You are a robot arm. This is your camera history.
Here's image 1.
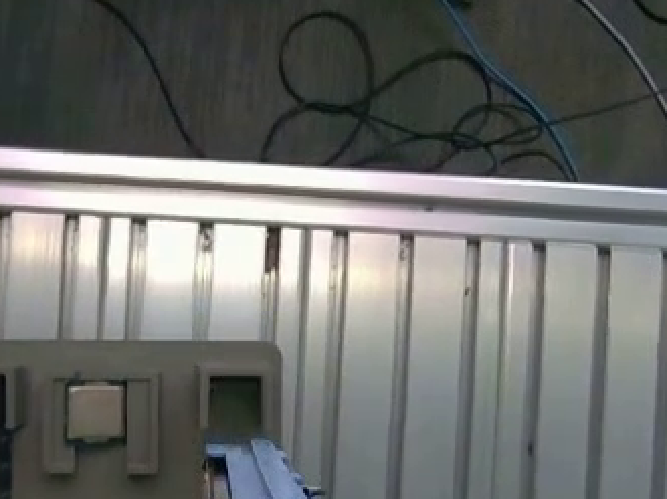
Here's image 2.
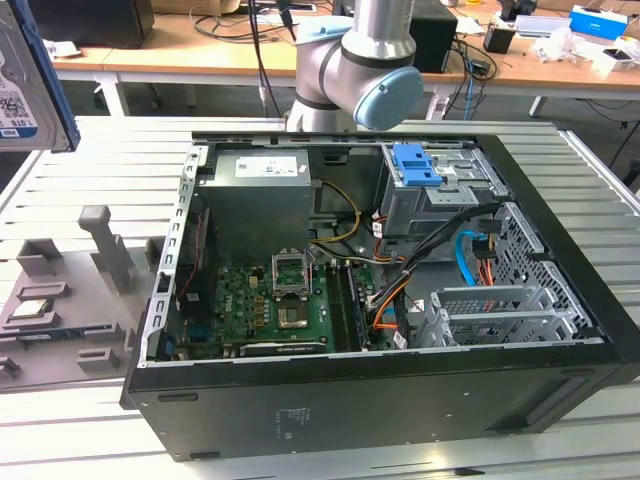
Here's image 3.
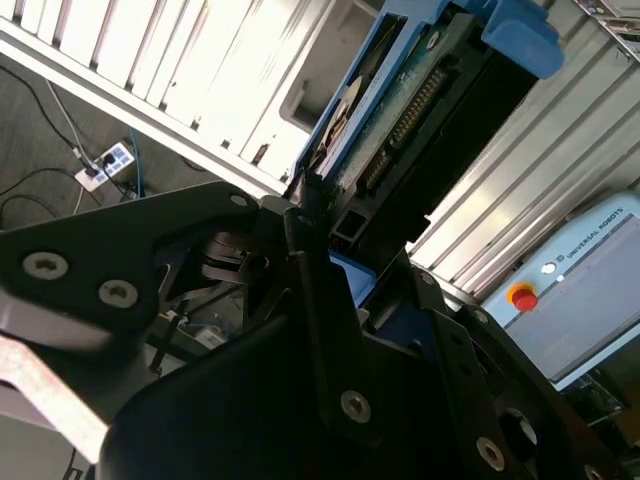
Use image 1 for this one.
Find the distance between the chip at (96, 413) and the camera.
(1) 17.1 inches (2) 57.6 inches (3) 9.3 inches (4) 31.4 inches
1
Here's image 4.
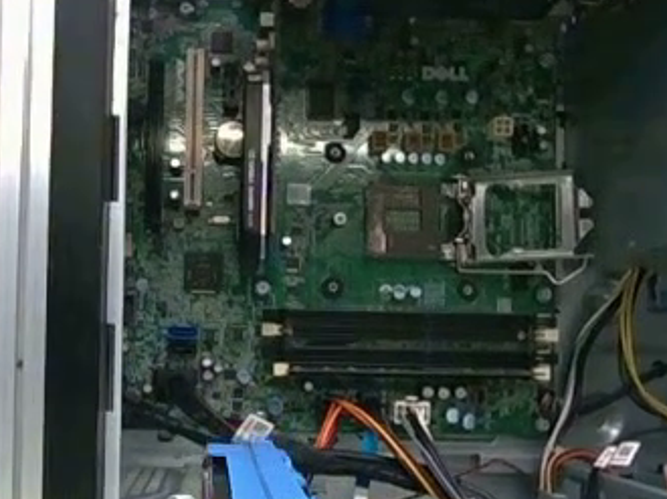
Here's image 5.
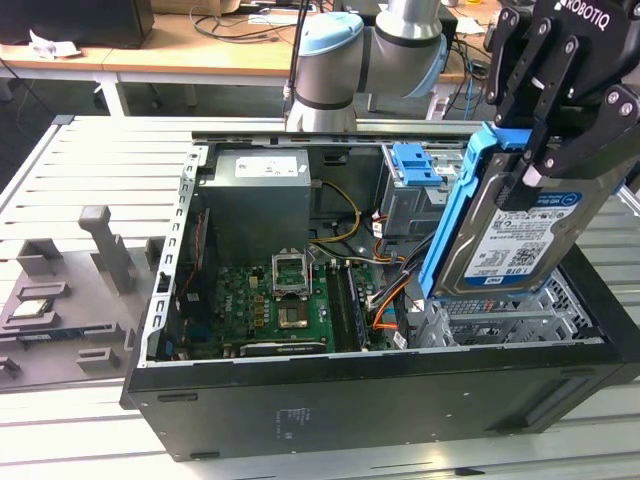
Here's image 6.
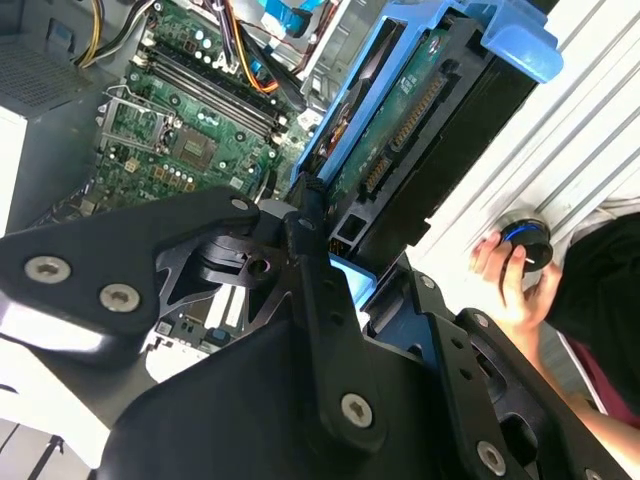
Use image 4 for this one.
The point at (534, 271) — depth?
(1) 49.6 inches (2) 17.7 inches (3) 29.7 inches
2
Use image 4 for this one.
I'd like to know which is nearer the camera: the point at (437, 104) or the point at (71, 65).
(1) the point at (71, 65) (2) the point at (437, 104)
1
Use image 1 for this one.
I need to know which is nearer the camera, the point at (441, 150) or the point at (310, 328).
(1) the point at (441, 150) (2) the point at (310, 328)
2
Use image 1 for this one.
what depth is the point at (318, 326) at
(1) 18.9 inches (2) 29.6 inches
1
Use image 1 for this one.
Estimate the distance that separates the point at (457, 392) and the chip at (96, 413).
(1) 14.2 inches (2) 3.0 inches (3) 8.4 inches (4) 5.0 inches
3
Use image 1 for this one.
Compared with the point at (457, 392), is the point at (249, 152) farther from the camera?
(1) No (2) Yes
2
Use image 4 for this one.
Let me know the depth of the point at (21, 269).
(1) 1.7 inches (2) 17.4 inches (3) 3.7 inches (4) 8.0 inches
2
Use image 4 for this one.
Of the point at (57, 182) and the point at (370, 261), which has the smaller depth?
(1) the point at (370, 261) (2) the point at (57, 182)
2
